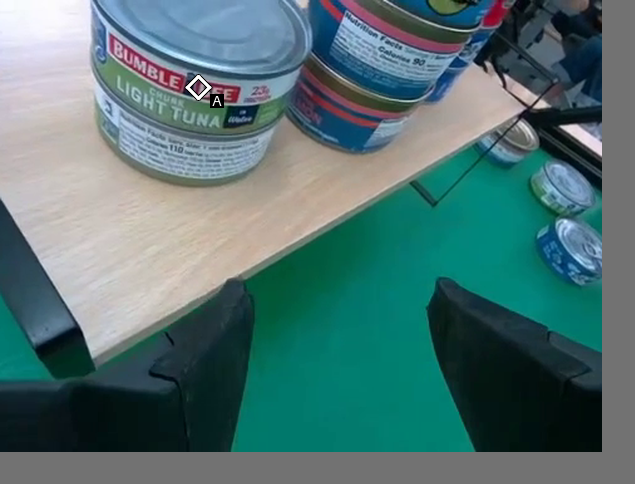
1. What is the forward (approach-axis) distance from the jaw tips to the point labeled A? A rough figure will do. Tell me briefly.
Around 3 centimetres forward.
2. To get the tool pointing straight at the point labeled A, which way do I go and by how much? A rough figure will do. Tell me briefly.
Roughly 4 centimetres to the left and 5 centimetres up.
